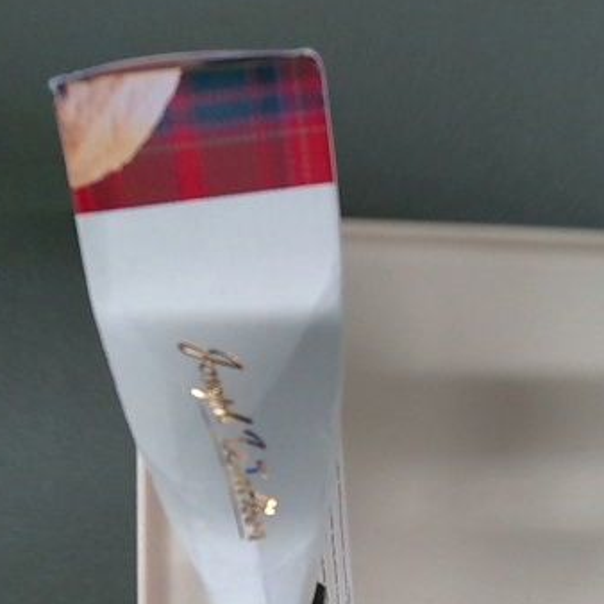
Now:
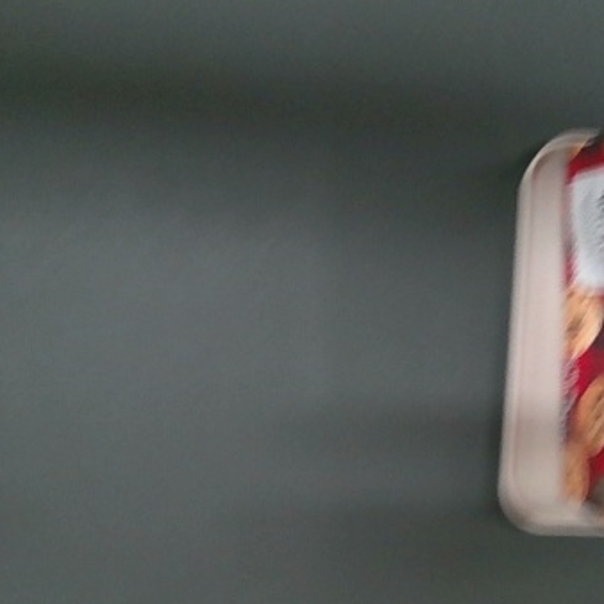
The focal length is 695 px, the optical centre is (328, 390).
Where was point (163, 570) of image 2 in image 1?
out of view
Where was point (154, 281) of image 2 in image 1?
out of view
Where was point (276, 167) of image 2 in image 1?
out of view
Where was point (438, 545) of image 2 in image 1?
out of view
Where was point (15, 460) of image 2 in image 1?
out of view
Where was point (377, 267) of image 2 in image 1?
out of view
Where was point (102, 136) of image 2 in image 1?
out of view
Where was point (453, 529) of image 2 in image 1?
out of view
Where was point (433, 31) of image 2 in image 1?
out of view
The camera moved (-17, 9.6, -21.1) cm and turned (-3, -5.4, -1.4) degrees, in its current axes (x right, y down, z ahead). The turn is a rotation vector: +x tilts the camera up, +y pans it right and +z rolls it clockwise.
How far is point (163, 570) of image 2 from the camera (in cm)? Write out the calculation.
In image 1: out of view, so can't triangulate
Depth ~ 49.9 cm
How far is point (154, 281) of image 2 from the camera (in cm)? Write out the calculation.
In image 1: out of view, so can't triangulate
Depth ~ 47.2 cm
